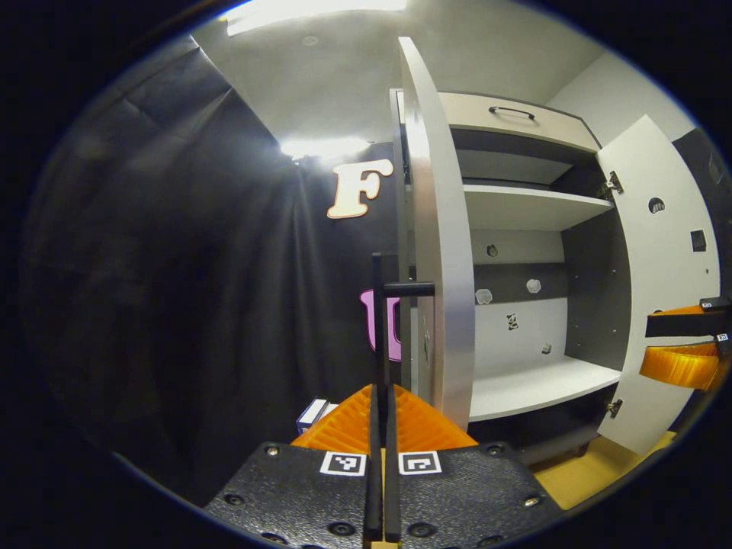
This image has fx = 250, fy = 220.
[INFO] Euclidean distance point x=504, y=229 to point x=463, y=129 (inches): 13.9
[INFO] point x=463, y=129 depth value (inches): 14.7
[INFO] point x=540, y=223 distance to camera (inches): 20.3
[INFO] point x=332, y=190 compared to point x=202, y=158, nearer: point x=202, y=158
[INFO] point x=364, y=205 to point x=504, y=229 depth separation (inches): 16.1
